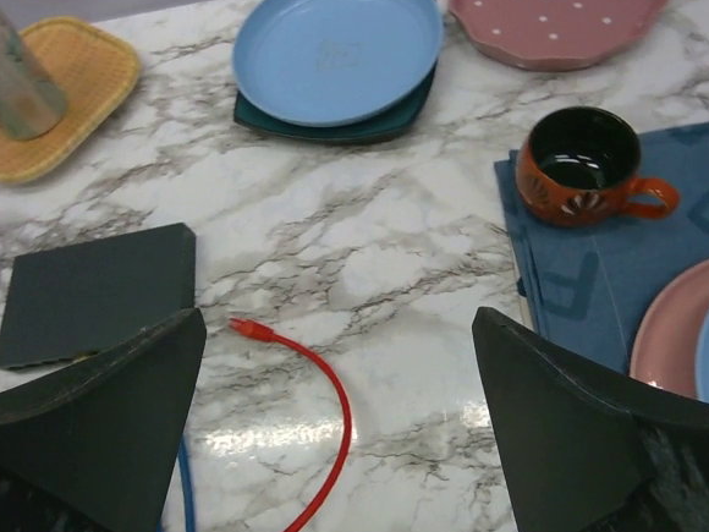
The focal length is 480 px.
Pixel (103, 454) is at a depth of 9 centimetres.
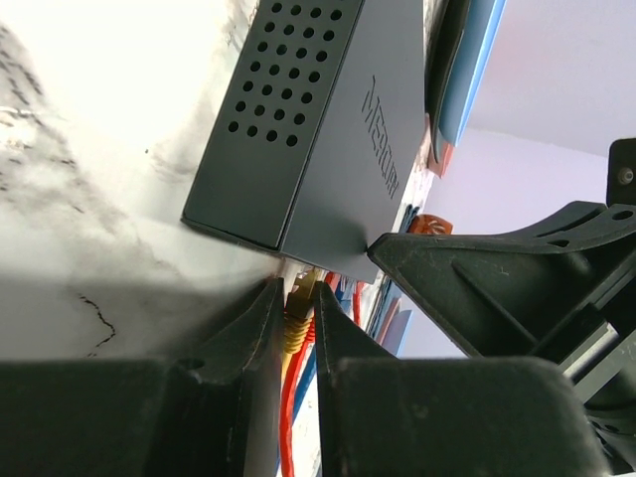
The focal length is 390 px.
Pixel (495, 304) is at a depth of 17 centimetres.
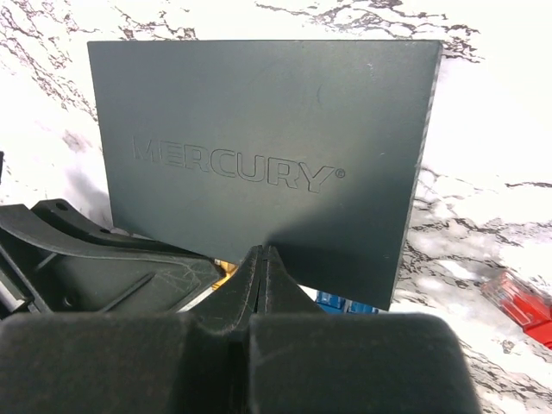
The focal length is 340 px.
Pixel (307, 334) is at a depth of 3 centimetres.
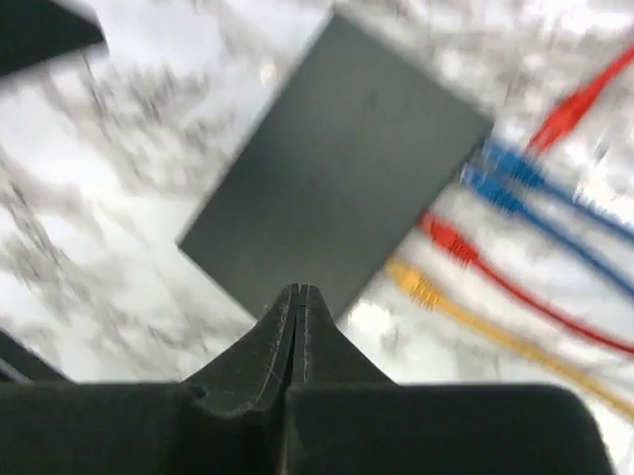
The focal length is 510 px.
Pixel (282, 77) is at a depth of 29 centimetres.
